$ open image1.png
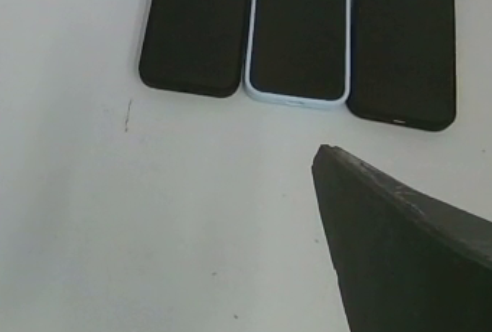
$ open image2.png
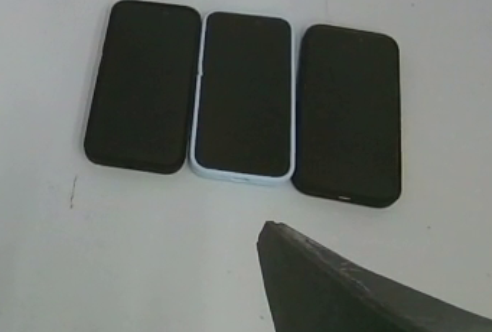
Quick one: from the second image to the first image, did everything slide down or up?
up

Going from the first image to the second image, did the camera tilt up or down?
up

